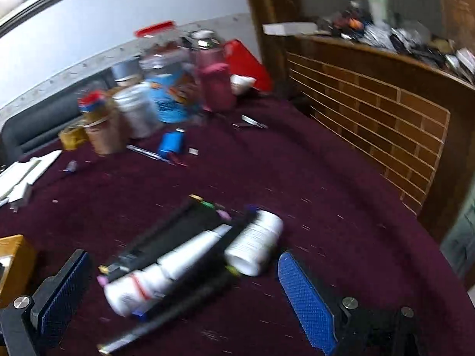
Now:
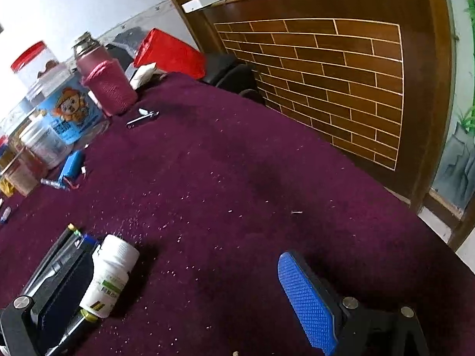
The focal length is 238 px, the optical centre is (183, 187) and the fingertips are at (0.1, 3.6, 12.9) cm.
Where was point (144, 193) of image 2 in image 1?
[271, 189]
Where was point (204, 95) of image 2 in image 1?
[308, 126]
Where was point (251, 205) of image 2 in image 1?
[357, 218]
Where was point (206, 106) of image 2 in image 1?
[312, 136]
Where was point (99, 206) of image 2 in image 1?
[220, 188]
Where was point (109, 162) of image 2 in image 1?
[220, 153]
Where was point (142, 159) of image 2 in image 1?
[260, 162]
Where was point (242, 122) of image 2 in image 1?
[346, 159]
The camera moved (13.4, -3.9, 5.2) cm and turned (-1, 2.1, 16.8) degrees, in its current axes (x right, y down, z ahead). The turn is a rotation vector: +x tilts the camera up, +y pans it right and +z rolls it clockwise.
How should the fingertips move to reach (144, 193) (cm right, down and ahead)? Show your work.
Same point in image 1: (271, 189)
Lens distortion: small
Corrected for the turn = (271, 189) rotated by (1, -2.1, -16.8) degrees = (258, 161)
Disparity in x = 258 - 144 = 114 px
Pixels from centre = 258 - 183 = 75 px
Depth = (focal length × move right - pixels from centre × move ahead) / disparity = (238 × 13.4 - 75 × 5.2) / 114 = (3189.2 - 390) / 114 = 2799.2 / 114 = 24.6 cm
Right of the camera = (x - centre x) × depth / focal length = (144 - 183) × 24.6 / 238 = -4.0 cm
Down from the camera = (y - centre y) × depth / focal length = (193 - 187) × 24.6 / 238 = 0.6 cm
From the fingertips = (right, down, depth) - fingertips = (-4.0, 0.6, 24.6) - (0.1, 3.6, 12.9) = (-4.1, -3.0, 11.7) cm
Would closing now pinch that exact spot? no
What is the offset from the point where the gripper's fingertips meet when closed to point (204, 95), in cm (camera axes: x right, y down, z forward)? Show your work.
Same point in image 1: (308, 126)
Lens distortion: too large to triangulate
Estimated depth ≈ 29.9 cm
Right of the camera ≈ 2.8 cm
Down from the camera ≈ -12.3 cm
From the fingertips = (right, down, depth) - fingertips = (2.8, -12.3, 29.9) - (0.1, 3.6, 12.9) = (2.7, -15.9, 17.0) cm
Would closing now pinch that exact spot? no
